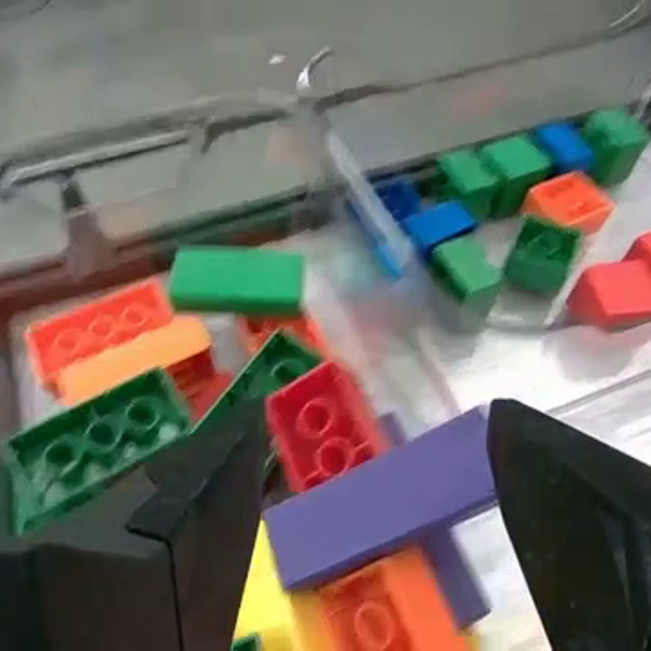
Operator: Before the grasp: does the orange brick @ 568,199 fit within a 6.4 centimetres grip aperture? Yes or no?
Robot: yes
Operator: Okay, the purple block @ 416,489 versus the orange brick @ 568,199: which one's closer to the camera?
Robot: the purple block
